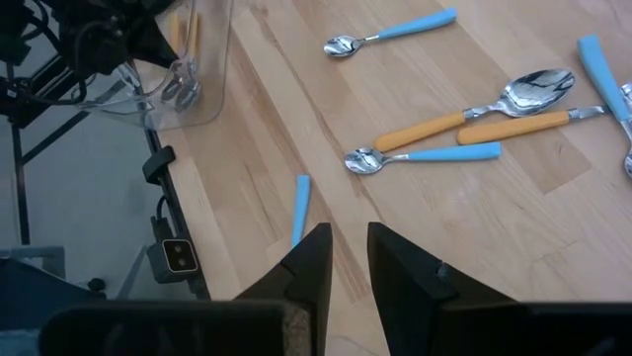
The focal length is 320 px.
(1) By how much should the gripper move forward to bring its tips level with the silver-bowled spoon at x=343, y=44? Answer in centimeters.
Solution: 33.2
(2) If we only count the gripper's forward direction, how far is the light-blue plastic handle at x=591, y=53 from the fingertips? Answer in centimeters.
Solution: 22.4
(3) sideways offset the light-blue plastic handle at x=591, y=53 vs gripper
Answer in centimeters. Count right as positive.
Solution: +24.7
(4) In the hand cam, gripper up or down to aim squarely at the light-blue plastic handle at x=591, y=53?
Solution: up
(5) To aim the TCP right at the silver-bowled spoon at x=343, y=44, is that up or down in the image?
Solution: up
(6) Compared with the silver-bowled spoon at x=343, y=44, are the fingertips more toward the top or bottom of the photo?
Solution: bottom
